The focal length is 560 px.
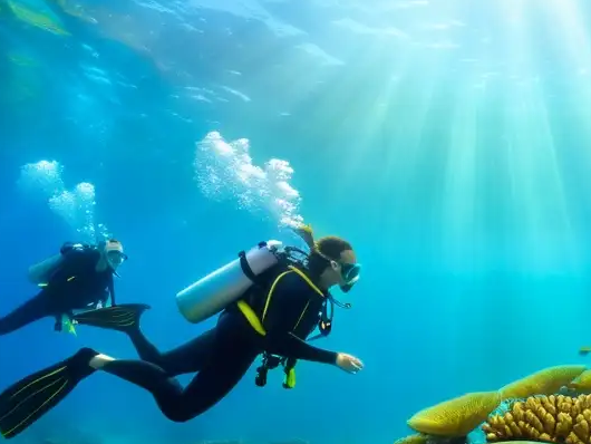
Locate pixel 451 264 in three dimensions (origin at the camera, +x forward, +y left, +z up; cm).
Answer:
(7309, -2109, -587)

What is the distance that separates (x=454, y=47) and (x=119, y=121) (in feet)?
63.6

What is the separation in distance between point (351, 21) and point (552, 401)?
21.0 metres

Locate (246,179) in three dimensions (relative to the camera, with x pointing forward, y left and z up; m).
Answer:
(42.30, 3.25, 2.97)

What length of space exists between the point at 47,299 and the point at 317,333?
17.7ft

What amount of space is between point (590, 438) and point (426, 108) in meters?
27.0

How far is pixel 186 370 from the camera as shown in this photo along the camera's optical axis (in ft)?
20.8

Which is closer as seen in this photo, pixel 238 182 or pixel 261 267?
pixel 261 267

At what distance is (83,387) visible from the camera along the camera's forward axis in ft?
271

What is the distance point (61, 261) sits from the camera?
9465mm

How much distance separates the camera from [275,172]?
1552 inches

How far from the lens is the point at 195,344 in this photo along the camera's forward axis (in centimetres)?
642

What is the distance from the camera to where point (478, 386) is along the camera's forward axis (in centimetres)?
6100

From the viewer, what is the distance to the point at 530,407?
358 cm

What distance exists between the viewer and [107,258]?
8.96m

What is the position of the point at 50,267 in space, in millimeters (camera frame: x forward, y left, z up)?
(9458, 3761, -759)

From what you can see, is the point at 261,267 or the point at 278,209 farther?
the point at 278,209

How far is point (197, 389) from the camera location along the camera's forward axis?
18.6ft

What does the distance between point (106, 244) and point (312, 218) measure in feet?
130

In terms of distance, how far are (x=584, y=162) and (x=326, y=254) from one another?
3554 cm
